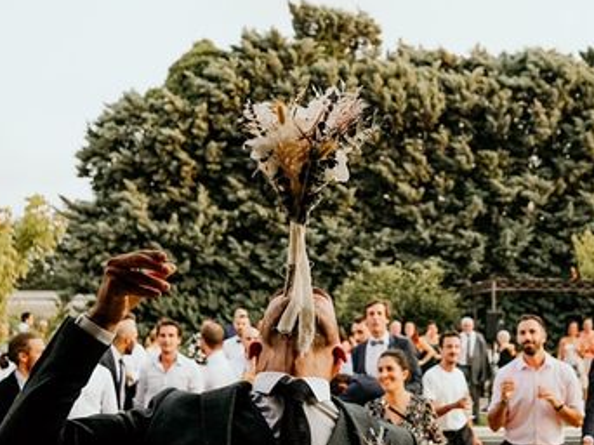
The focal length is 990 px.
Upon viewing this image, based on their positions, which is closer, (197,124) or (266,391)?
(266,391)

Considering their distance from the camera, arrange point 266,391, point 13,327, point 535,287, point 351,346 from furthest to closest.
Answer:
1. point 535,287
2. point 13,327
3. point 351,346
4. point 266,391

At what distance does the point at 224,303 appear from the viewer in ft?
108

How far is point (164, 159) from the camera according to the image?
3294 cm

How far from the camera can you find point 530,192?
33097 millimetres

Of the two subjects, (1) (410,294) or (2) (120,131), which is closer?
(1) (410,294)

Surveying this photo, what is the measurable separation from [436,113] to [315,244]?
6059 millimetres

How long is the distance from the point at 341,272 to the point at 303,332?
30796 mm

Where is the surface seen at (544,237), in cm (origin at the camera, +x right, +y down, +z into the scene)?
(852, 51, 3351)

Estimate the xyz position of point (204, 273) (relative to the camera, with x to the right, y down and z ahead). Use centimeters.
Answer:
(-306, 169, 3288)

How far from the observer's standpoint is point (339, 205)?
33453 millimetres

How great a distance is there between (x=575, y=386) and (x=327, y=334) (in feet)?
19.4

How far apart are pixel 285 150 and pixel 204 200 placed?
2997cm

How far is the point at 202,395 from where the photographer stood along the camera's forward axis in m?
2.38

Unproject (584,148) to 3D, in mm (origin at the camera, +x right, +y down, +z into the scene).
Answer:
(9927, -2556, 33578)

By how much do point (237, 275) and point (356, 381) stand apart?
23981mm

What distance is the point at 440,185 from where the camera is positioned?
110 feet

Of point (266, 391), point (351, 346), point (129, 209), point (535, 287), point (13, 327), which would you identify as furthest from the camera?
point (129, 209)

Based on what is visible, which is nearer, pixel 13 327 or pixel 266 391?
pixel 266 391

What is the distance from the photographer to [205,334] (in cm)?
1112

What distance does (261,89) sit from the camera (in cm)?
3404

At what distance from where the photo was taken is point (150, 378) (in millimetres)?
9818

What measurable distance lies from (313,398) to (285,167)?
2.12 feet
